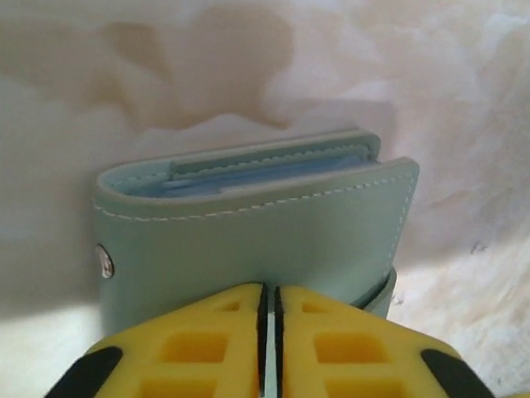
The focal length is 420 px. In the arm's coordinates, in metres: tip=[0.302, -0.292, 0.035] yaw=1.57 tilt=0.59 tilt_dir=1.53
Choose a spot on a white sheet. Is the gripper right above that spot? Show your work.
White sheet: at (116, 27)
Going straight down, the gripper lands at: (229, 255)
Error right in the picture: about -0.019 m
Error up in the picture: about 0.059 m
Picture right, in the arm's axes = (cos(yaw), sin(yaw)) = (cos(1.57), sin(1.57)) = (0.001, 1.000)
Picture up, in the arm's axes = (-sin(yaw), cos(yaw)) = (-1.000, 0.001)
Move = error right * picture right + error up * picture up = -0.019 * (0.001, 1.000) + 0.059 * (-1.000, 0.001) = (-0.059, -0.019) m
Target = tip + move = (0.302, -0.292) + (-0.059, -0.019) = (0.243, -0.311) m
Length of the move = sqrt((-0.059)^2 + (-0.019)^2) = 0.062 m
Lined up (within 0.02 m)? 0.062 >= 0.02, so no
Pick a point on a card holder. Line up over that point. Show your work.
Card holder: at (304, 212)
Going straight down, the gripper lands at: (229, 255)
Error right in the picture: about 0.008 m
Error up in the picture: about 0.021 m
Picture right, in the arm's axes = (cos(yaw), sin(yaw)) = (cos(1.57), sin(1.57)) = (0.001, 1.000)
Picture up, in the arm's axes = (-sin(yaw), cos(yaw)) = (-1.000, 0.001)
Move = error right * picture right + error up * picture up = 0.008 * (0.001, 1.000) + 0.021 * (-1.000, 0.001) = (-0.021, 0.008) m
Target = tip + move = (0.302, -0.292) + (-0.021, 0.008) = (0.281, -0.284) m
Length of the move = sqrt((-0.021)^2 + 0.008^2) = 0.022 m
Lined up before the move (within 0.02 m)? 0.022 >= 0.02, so no
